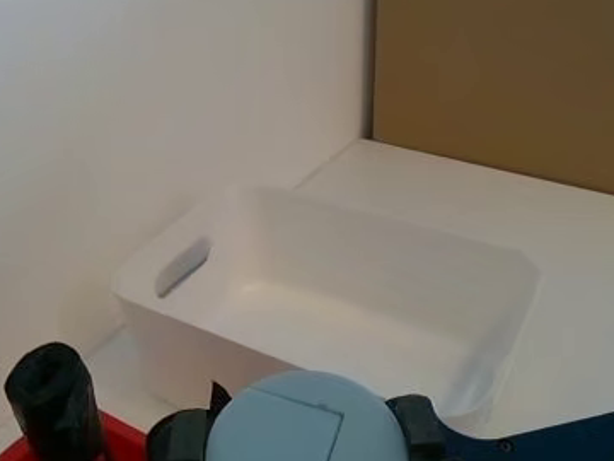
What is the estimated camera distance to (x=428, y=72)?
90.3 centimetres

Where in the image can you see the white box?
(157, 304)

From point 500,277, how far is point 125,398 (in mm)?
332

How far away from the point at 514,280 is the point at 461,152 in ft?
1.32

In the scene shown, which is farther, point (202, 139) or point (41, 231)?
point (202, 139)

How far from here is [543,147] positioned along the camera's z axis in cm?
86.8

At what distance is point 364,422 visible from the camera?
0.564ft

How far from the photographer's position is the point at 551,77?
0.82 metres

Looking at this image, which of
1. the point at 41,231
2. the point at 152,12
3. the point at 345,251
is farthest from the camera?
the point at 345,251

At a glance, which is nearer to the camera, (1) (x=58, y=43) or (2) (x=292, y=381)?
(2) (x=292, y=381)

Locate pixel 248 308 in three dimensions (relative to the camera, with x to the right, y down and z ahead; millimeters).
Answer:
(-58, 76, 660)

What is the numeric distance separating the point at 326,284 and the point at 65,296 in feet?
0.79

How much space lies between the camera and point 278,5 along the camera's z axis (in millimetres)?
740

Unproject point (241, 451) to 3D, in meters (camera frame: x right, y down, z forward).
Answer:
(-0.017, 0.055, 0.169)

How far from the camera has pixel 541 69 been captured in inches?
32.55

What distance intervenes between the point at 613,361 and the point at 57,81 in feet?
1.73

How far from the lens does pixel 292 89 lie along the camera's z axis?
810 millimetres

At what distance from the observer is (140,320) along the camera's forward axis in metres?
0.51
